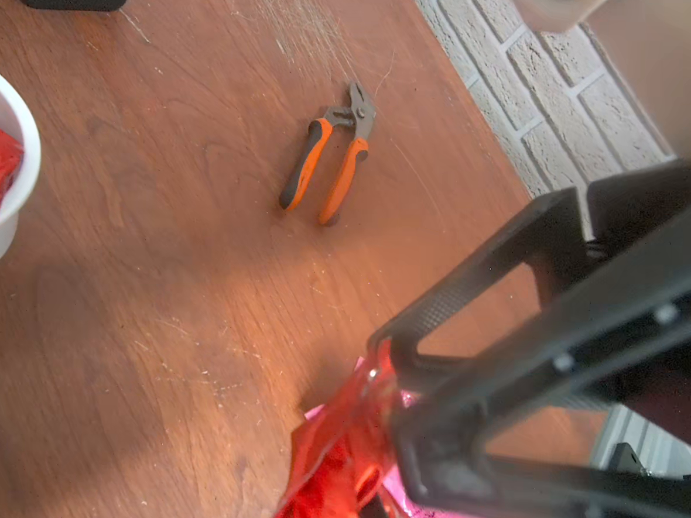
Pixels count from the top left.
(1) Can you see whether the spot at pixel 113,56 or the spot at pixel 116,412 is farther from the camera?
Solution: the spot at pixel 113,56
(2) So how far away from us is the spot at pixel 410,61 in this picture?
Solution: 54.1 cm
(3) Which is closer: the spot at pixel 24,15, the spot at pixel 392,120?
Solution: the spot at pixel 24,15
